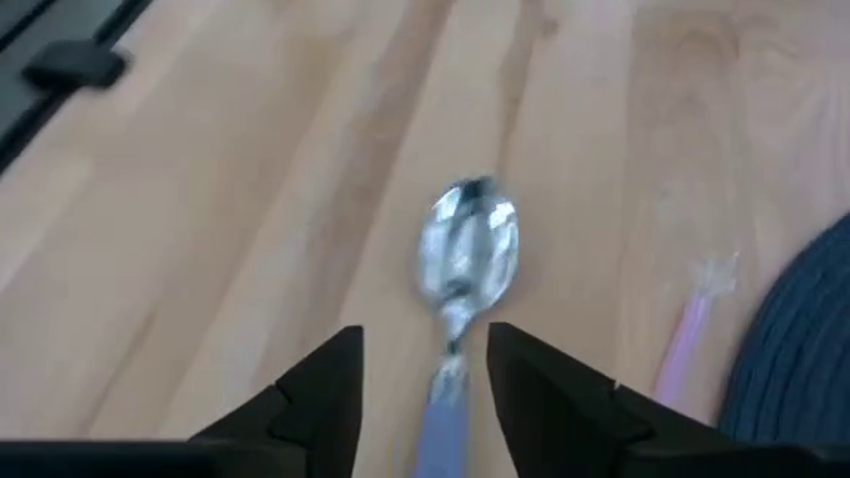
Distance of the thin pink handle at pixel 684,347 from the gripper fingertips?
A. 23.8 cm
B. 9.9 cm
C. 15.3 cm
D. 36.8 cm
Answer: B
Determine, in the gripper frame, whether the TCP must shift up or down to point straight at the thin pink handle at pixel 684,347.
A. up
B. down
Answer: B
